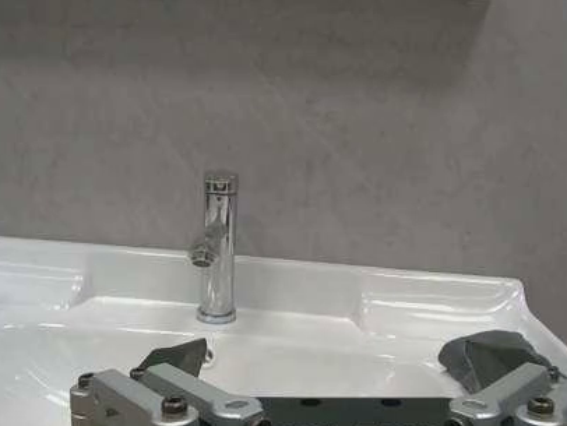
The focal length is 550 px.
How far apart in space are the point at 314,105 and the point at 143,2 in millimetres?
260

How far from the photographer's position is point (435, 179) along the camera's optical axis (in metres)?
0.731

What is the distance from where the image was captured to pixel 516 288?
71.6 cm

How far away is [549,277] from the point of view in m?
0.739

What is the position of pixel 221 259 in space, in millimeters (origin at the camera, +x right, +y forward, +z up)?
(-76, 682, -58)

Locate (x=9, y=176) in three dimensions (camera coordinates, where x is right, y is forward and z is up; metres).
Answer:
(-0.379, 0.773, 0.050)

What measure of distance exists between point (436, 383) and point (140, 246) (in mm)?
437

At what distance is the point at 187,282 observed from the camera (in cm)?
74.7

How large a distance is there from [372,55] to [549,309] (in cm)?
43.0

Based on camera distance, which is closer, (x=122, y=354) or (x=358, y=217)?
(x=122, y=354)

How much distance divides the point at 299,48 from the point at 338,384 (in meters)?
0.428

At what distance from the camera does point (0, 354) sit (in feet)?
2.053

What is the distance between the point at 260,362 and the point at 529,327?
0.331m

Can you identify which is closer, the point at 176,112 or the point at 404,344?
the point at 404,344

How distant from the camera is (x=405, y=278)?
730 mm

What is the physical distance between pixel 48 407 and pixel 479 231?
58.1 cm

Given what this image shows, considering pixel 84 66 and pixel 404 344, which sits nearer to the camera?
pixel 404 344

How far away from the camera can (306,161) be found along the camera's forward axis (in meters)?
0.739

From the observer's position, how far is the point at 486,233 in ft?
2.418

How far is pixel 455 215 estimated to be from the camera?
2.416 ft

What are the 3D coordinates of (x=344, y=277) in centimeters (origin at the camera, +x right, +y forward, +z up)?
(8.3, 73.6, -8.7)
